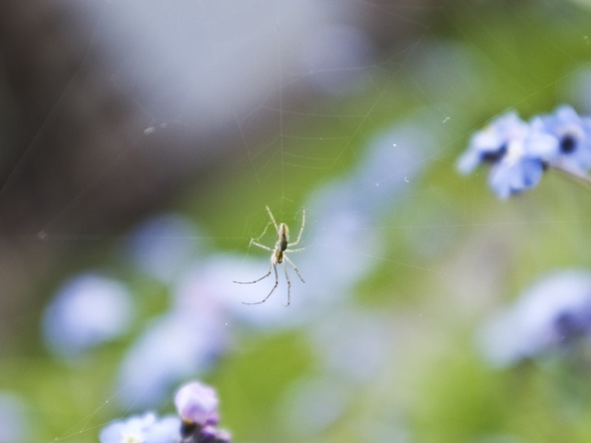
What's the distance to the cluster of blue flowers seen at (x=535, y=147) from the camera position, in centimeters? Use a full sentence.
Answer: The cluster of blue flowers seen at (x=535, y=147) sits 7.0 centimeters from the camera.
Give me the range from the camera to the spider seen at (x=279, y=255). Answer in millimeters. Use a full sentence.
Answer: From the viewpoint of this photo, the spider seen at (x=279, y=255) is 88 millimeters away.
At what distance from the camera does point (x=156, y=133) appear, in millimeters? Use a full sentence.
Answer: Relative to the camera, point (x=156, y=133) sits at a depth of 106 millimeters.
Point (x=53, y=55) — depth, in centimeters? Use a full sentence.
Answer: Point (x=53, y=55) has a depth from the camera of 9.8 centimeters.
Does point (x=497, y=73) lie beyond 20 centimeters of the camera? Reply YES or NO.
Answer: NO
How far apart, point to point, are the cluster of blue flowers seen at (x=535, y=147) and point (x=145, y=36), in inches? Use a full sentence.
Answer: The distance from the cluster of blue flowers seen at (x=535, y=147) to point (x=145, y=36) is 1.8 inches.
